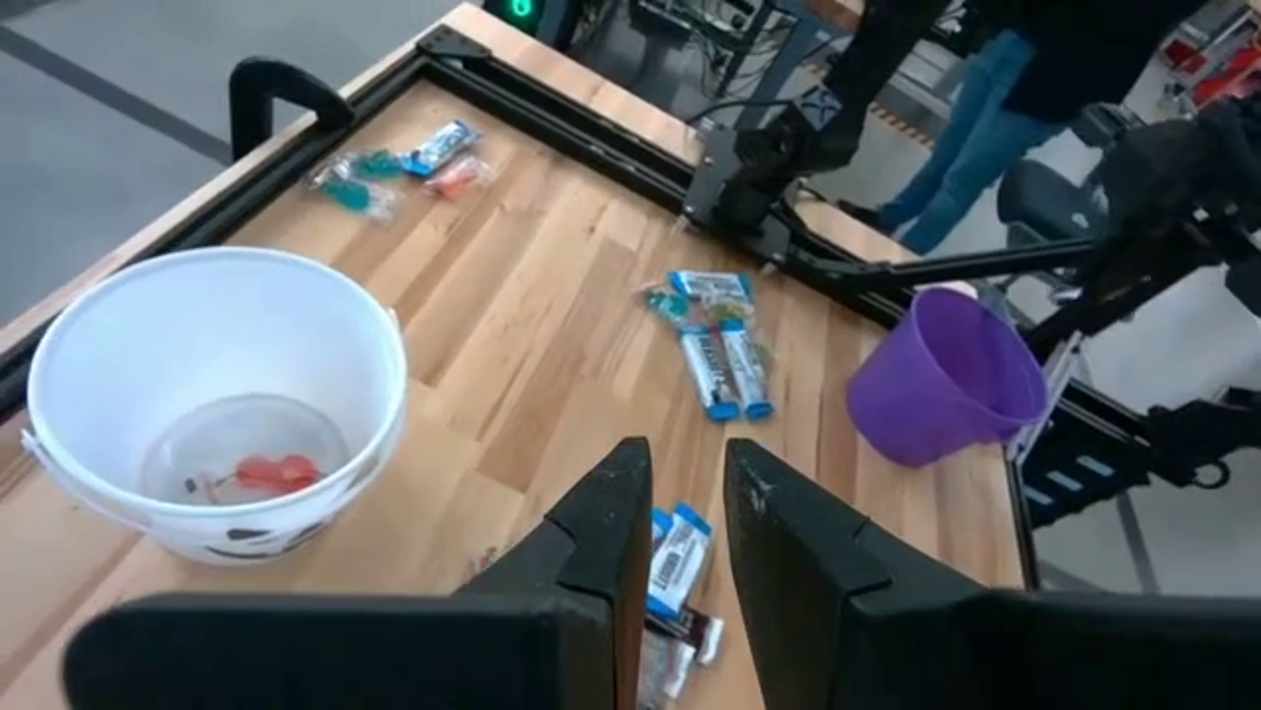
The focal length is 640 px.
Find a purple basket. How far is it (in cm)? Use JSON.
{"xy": [948, 387], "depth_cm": 52.4}
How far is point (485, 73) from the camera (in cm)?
68.8
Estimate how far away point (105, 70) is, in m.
1.643
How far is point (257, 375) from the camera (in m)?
0.395
